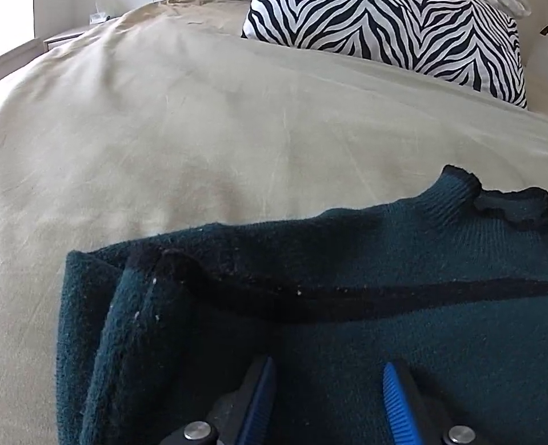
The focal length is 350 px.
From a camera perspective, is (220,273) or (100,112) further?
(100,112)

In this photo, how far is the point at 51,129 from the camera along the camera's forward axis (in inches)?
9.66

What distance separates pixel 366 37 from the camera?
57.2 centimetres

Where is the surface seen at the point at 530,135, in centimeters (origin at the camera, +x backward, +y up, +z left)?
(-39.8, 14.4, -36.0)

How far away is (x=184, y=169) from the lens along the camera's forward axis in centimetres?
21.1

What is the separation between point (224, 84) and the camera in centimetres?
34.3

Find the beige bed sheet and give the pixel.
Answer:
(126, 138)

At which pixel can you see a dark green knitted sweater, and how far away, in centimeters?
[441, 327], 12.2 centimeters

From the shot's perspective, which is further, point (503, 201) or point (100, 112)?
point (100, 112)

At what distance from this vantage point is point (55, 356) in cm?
10.6

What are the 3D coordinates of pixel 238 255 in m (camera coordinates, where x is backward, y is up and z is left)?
(-0.138, -0.013, 0.014)

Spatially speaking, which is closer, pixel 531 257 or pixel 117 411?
pixel 117 411

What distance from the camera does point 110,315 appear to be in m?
0.10

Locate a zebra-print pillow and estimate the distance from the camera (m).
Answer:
(384, 17), 0.558 m

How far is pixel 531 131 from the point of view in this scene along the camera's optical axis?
1.353 ft

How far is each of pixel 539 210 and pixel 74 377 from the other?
0.29m

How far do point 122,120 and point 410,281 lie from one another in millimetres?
248

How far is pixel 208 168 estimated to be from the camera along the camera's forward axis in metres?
0.21

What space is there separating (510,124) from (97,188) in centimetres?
50.8

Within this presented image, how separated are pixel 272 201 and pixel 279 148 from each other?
0.06 meters
